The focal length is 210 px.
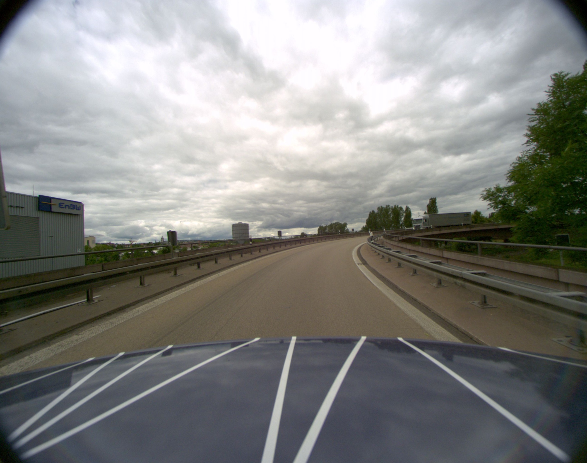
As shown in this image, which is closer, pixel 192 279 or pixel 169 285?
pixel 169 285

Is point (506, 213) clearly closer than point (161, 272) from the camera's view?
No

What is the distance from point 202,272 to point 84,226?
37.7 metres

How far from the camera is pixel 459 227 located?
44370 mm

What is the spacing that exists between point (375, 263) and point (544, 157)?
592cm

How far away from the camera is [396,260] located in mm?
6926

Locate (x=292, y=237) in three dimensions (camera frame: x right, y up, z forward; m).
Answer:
(-0.29, -0.38, 23.74)

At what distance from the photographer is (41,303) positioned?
11.1 ft

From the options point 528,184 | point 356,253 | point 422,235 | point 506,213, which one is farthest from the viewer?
point 422,235

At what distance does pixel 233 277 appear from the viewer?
7516 mm

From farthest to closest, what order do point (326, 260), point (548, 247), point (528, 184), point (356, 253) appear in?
point (356, 253), point (326, 260), point (548, 247), point (528, 184)

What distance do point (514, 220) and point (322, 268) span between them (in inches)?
252

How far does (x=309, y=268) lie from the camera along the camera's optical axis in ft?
29.1

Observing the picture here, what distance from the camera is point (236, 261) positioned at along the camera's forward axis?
36.8 ft

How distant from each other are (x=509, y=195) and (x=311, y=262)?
7702 millimetres

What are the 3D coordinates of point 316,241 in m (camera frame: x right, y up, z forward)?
(2.84, -1.02, 26.75)

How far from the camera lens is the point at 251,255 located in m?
13.5

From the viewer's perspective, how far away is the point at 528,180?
531 cm

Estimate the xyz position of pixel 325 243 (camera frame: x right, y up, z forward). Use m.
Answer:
(3.74, -1.11, 24.70)

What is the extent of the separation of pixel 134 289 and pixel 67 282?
54.9 inches

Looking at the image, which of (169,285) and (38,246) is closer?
(169,285)

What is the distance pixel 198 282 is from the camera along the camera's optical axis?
686cm

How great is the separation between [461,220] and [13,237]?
77497 millimetres
